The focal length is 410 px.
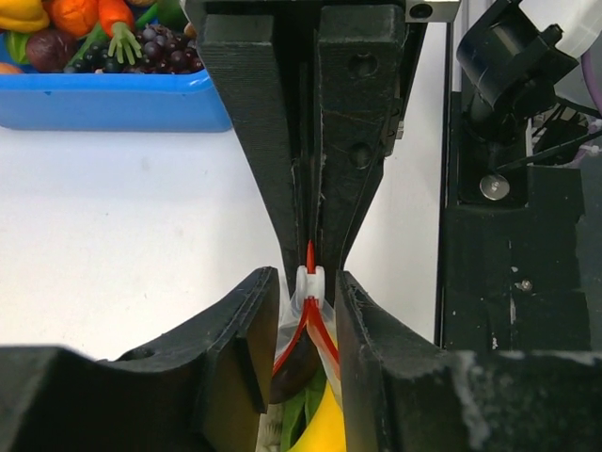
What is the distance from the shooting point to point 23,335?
0.451m

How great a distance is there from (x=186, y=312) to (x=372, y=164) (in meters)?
0.348

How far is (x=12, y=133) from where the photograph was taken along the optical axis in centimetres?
55.4

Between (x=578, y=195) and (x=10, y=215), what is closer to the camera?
(x=578, y=195)

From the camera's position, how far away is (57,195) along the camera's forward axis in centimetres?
50.9

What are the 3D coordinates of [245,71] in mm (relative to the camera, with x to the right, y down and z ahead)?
(-16, -44, 118)

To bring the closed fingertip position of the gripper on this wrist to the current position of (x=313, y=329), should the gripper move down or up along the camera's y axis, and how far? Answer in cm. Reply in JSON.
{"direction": "down", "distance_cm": 1.9}

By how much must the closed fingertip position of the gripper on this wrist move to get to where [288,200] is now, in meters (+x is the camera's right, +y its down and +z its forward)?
(-0.006, -0.028, -0.001)

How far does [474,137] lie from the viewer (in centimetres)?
44.5

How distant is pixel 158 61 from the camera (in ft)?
1.644

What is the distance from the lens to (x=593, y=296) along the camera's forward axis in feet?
1.233

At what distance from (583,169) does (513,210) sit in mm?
92

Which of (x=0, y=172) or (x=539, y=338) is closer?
(x=539, y=338)

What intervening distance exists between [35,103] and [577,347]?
60.7 cm

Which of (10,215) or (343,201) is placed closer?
(343,201)

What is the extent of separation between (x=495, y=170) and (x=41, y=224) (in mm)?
526

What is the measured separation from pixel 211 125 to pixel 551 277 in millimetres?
400

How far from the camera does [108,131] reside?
0.532 m

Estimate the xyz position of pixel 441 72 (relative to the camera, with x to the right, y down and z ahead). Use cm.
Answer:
(17.2, -18.7, 49.2)

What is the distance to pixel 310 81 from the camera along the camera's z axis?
0.135 metres

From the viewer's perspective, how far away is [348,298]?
112 millimetres

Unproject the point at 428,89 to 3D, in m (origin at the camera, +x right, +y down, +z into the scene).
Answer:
(0.154, -0.164, 0.487)

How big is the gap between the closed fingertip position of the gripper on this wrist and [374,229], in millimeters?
296

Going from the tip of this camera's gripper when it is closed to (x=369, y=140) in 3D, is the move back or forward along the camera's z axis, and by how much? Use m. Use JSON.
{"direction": "back", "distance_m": 0.019}

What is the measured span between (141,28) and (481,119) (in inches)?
17.32

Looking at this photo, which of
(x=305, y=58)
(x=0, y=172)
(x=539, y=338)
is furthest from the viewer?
(x=0, y=172)

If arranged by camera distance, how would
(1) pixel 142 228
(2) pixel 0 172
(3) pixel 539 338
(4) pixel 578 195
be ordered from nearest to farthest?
1. (3) pixel 539 338
2. (4) pixel 578 195
3. (1) pixel 142 228
4. (2) pixel 0 172
